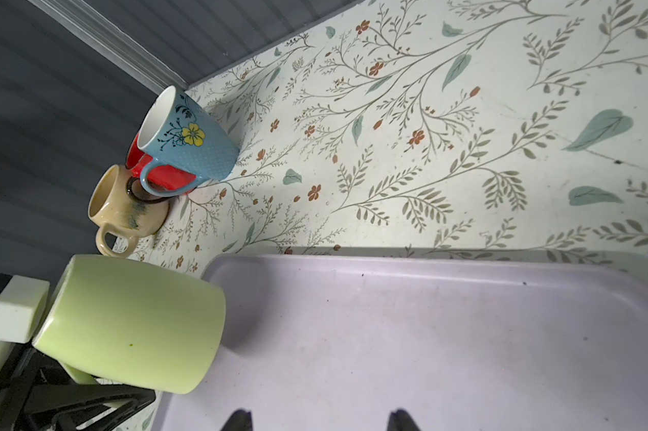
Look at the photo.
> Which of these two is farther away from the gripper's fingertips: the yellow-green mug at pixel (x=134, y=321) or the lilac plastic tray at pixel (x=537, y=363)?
the yellow-green mug
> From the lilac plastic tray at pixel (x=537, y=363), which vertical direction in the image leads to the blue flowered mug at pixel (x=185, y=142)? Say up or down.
up
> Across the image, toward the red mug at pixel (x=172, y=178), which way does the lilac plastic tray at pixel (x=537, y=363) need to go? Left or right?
left
